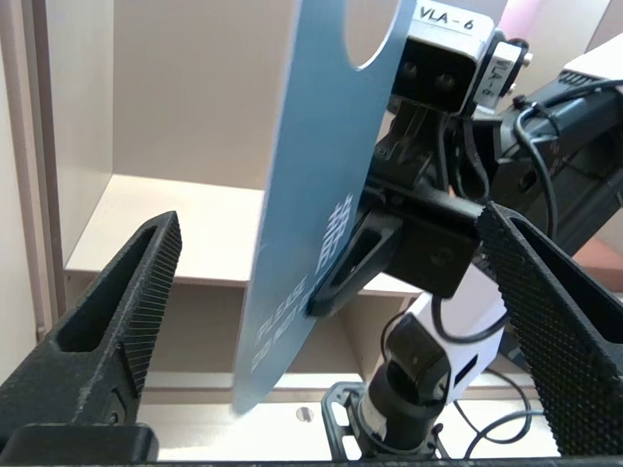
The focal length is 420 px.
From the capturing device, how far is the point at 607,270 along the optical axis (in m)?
1.077

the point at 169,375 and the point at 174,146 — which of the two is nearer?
the point at 169,375

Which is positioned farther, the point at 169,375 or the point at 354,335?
the point at 354,335

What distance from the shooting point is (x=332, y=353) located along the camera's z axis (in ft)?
4.246

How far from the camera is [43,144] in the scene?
69.0 cm

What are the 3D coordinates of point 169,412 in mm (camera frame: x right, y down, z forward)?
(-355, 449, 1033)

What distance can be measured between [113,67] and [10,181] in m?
0.622

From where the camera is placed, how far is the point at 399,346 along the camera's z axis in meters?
0.454

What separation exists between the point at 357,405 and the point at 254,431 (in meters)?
0.639

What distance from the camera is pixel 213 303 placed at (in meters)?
1.282

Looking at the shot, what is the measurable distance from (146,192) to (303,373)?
2.251 feet

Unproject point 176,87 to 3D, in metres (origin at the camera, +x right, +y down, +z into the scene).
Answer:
(-0.379, -0.411, 1.176)

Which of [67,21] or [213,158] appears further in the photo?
[213,158]

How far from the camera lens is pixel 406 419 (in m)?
0.473

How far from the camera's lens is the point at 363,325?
1248 millimetres

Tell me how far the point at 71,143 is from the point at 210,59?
19.75 inches

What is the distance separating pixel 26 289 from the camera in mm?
715
